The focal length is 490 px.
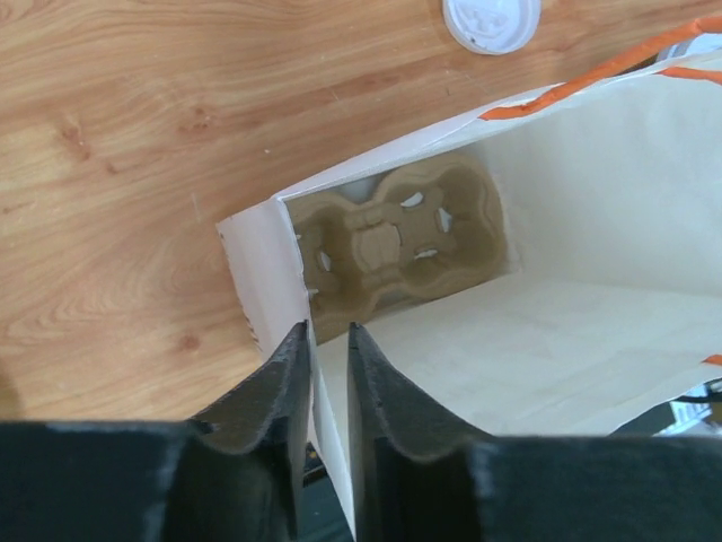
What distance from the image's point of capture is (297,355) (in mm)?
112

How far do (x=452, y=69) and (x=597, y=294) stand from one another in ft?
0.78

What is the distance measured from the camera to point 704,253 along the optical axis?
244mm

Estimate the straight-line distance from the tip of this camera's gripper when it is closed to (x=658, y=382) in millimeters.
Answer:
132

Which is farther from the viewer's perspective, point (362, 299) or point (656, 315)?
point (362, 299)

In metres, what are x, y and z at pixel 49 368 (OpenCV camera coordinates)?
(-0.229, 0.072, 0.342)

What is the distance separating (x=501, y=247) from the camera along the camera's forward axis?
40.2 cm

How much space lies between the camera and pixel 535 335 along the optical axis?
0.880 feet

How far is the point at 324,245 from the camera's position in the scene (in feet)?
1.26

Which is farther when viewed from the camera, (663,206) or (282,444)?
(663,206)

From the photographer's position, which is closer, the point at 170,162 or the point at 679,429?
the point at 170,162

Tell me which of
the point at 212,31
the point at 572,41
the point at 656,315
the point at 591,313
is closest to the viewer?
the point at 656,315

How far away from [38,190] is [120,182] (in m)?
0.06

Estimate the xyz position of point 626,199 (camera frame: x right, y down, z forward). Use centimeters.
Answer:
(14.5, -3.9, 27.5)

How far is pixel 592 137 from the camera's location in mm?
279

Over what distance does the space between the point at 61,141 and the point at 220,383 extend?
0.21 meters

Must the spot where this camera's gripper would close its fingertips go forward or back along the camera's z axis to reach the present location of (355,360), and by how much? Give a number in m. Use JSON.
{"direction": "back", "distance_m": 0.037}

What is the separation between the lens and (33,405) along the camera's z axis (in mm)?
340

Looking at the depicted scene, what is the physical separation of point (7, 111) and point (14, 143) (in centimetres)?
2.3

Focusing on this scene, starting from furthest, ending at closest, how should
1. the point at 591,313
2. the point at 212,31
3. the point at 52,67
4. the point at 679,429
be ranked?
the point at 679,429 > the point at 212,31 > the point at 52,67 > the point at 591,313

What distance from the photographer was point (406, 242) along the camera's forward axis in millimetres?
406

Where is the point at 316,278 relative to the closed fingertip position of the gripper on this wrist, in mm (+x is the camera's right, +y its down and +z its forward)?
(-25, -13, 233)

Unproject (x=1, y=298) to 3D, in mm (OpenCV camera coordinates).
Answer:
(-256, 20, 330)

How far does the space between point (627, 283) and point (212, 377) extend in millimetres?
298

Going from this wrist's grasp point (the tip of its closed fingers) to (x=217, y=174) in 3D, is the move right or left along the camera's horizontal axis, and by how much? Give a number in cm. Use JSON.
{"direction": "left", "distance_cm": 10.2}

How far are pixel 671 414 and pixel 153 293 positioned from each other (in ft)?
1.75

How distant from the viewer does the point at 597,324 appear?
262mm
